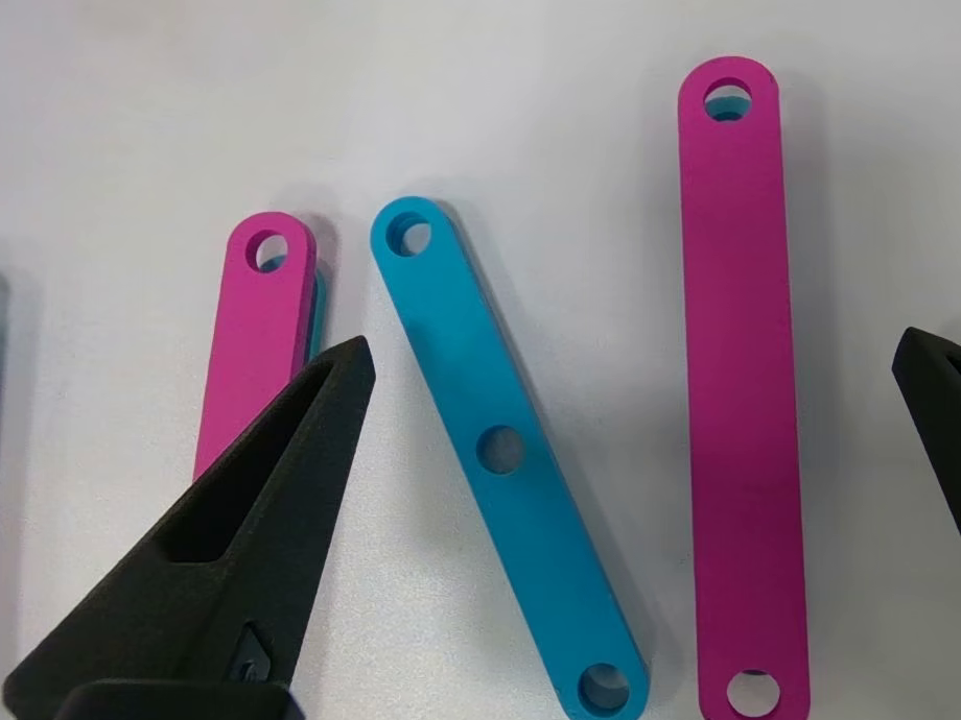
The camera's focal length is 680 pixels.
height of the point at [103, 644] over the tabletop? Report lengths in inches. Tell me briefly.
Its height is 3.1 in.
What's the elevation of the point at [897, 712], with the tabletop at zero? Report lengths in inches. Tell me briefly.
Its height is 0.0 in.
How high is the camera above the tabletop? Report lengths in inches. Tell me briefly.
It's 5.5 in up.
